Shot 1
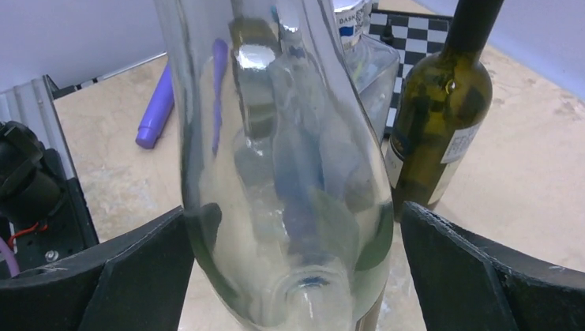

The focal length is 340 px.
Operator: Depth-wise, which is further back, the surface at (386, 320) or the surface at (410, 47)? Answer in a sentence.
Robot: Between the surface at (410, 47) and the surface at (386, 320), the one that lies farther from the camera is the surface at (410, 47).
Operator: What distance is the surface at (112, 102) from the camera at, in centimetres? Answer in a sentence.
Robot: The z-distance from the camera to the surface at (112, 102) is 59.0 centimeters.
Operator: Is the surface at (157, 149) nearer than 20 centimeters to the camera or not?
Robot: no
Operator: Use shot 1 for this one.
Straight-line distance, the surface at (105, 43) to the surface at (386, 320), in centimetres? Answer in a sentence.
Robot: distance from the surface at (105, 43) to the surface at (386, 320) is roughly 65.9 centimeters
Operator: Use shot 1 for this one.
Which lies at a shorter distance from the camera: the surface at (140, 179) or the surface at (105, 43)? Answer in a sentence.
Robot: Comparing how far the surface at (140, 179) and the surface at (105, 43) are from the camera, the nearer is the surface at (140, 179).
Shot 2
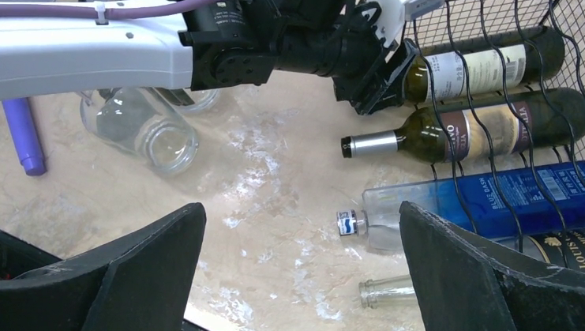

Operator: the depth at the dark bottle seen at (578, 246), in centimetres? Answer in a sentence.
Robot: The camera sees the dark bottle seen at (578, 246) at a depth of 32.9 centimeters.
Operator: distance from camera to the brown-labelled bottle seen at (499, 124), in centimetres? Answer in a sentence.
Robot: Along the camera's viewing axis, the brown-labelled bottle seen at (499, 124) is 38.6 centimeters out.
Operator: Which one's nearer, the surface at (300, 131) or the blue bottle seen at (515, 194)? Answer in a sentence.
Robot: In the depth comparison of the surface at (300, 131) and the blue bottle seen at (515, 194), the closer one is the blue bottle seen at (515, 194).
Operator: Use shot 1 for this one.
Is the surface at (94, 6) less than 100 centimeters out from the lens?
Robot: yes
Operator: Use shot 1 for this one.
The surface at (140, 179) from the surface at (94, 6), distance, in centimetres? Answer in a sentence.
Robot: Measured point to point, the surface at (140, 179) and the surface at (94, 6) are 33.4 centimeters apart.
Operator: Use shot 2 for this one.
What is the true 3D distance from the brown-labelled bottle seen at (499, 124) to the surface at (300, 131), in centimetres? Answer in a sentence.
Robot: The 3D distance between the brown-labelled bottle seen at (499, 124) and the surface at (300, 131) comes to 26.2 centimeters.
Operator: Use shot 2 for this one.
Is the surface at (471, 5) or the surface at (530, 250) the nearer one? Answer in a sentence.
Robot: The nearer to the camera, of the surface at (471, 5) and the surface at (530, 250), is the surface at (530, 250).
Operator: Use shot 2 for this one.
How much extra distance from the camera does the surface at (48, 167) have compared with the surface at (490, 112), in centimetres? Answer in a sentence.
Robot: From the camera, the surface at (48, 167) is more distant than the surface at (490, 112) by 18.7 centimeters.
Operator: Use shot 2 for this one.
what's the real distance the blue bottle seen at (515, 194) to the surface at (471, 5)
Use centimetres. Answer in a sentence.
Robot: The direct distance between the blue bottle seen at (515, 194) and the surface at (471, 5) works out to 33.4 centimeters.
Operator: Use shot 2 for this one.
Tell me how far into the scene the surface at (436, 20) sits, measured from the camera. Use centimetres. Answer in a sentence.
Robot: The camera sees the surface at (436, 20) at a depth of 53.9 centimeters.
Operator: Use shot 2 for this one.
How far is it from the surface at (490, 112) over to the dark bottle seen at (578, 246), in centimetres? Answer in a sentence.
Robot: Taking depth into account, the surface at (490, 112) and the dark bottle seen at (578, 246) are 16.5 centimeters apart.
